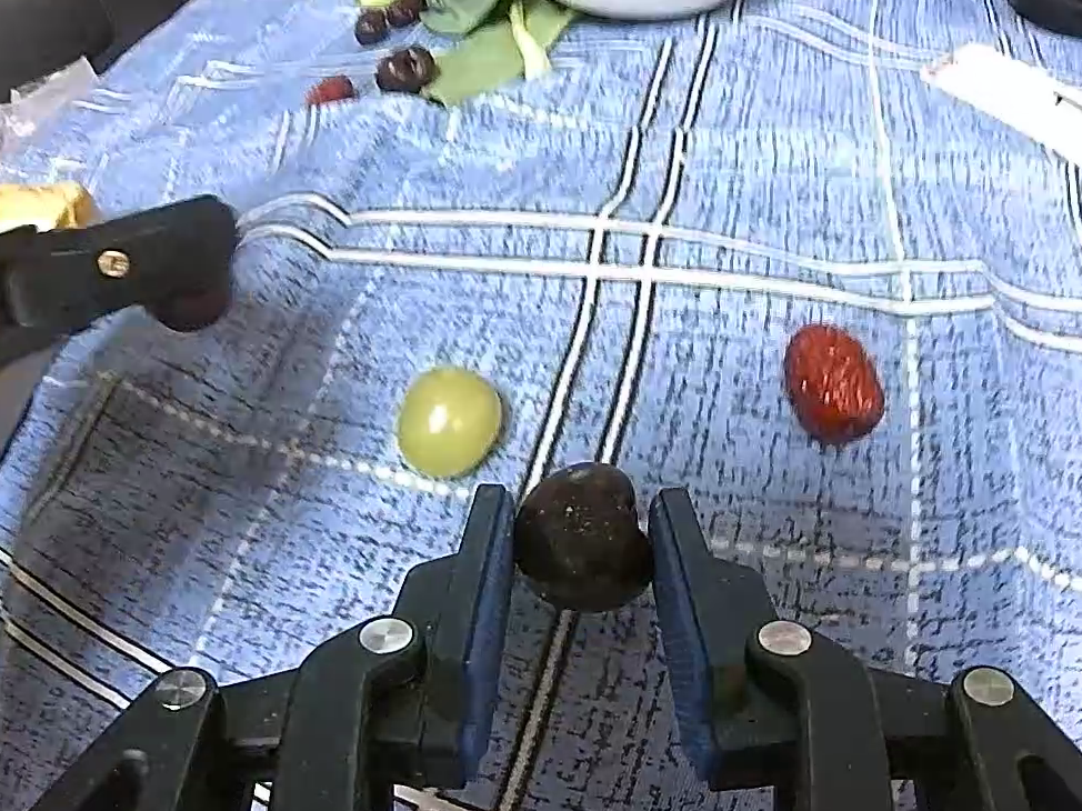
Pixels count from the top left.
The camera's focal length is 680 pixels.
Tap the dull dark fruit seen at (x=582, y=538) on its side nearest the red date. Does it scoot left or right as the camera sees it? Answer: left
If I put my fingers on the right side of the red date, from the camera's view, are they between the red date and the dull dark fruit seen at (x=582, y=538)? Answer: no
